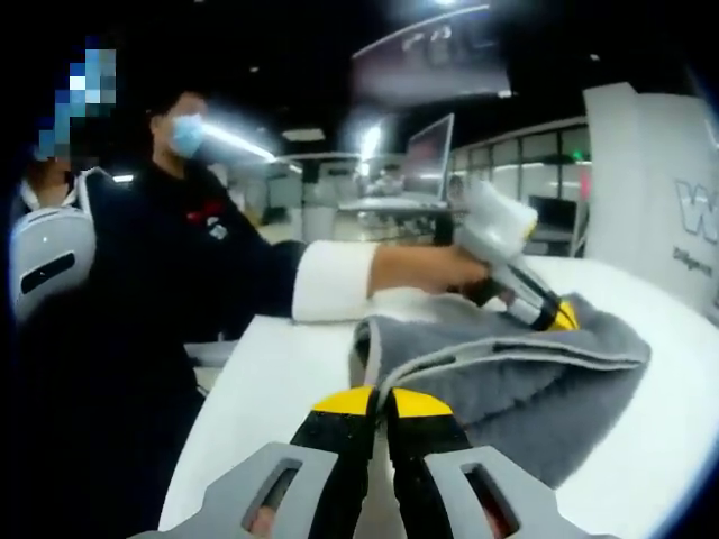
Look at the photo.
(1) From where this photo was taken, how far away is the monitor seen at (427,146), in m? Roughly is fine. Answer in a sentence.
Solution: The z-distance from the camera to the monitor seen at (427,146) is 0.6 meters.
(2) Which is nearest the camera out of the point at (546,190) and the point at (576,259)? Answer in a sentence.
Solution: Comparing the point at (546,190) with the point at (576,259), the nearer to the camera is the point at (576,259).
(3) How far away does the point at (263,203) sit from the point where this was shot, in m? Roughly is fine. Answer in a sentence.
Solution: The depth of the point at (263,203) is 4.0 meters.
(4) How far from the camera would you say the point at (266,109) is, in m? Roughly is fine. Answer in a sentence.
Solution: Measured from the camera, the point at (266,109) is 2.7 meters away.
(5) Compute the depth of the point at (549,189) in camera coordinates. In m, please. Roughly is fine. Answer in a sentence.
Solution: The point at (549,189) is at a depth of 2.8 meters.
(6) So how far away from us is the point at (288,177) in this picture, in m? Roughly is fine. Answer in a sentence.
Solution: From the viewpoint of this photo, the point at (288,177) is 4.0 meters away.
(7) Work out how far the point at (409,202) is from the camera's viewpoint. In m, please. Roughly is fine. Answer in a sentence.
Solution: The z-distance from the camera to the point at (409,202) is 0.6 meters.
